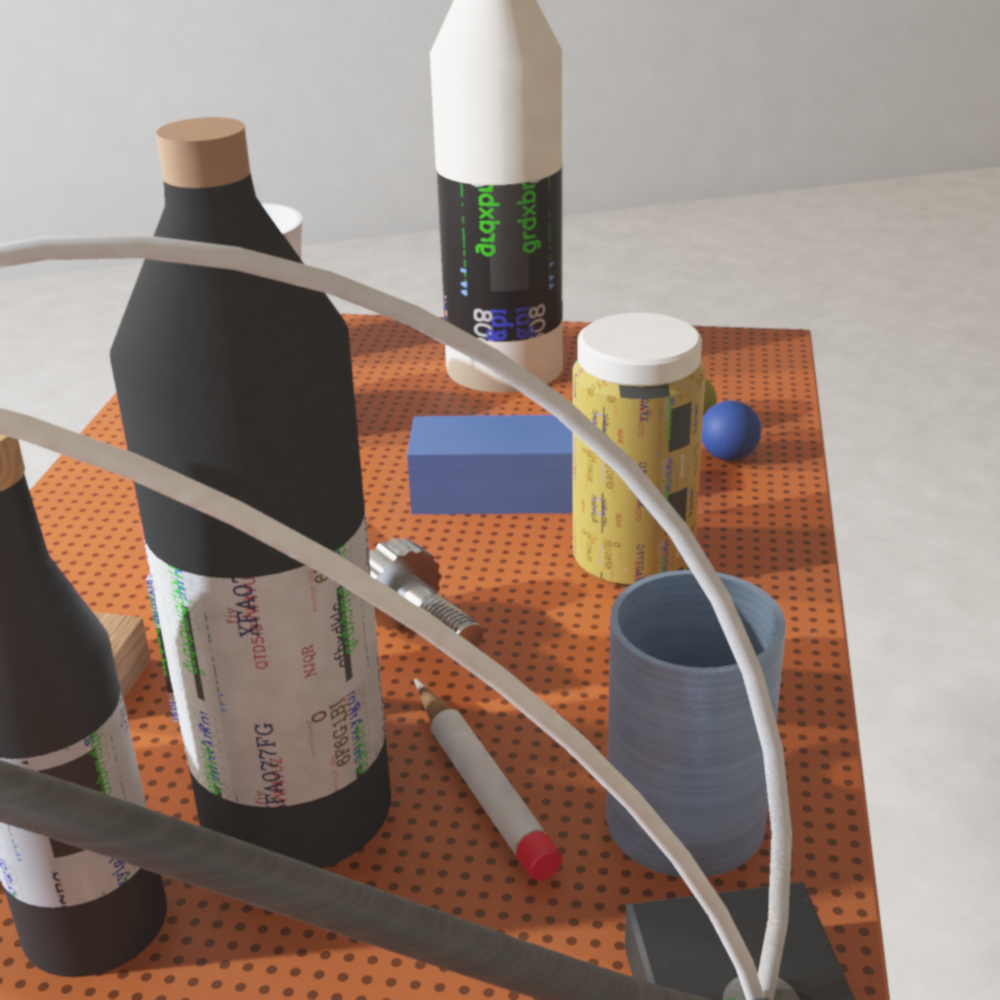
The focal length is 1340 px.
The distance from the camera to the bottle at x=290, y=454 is 48.3 centimeters.
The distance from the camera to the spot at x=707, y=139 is 345.5 centimeters.
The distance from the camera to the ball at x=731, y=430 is 85.8 centimeters.
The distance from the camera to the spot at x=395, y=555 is 70.9 centimeters.
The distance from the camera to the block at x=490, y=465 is 81.7 centimeters.
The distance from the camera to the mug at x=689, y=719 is 53.0 centimeters.
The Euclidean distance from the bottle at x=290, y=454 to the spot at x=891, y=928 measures 118.2 centimeters.
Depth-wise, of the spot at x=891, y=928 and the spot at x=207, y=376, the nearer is the spot at x=207, y=376.
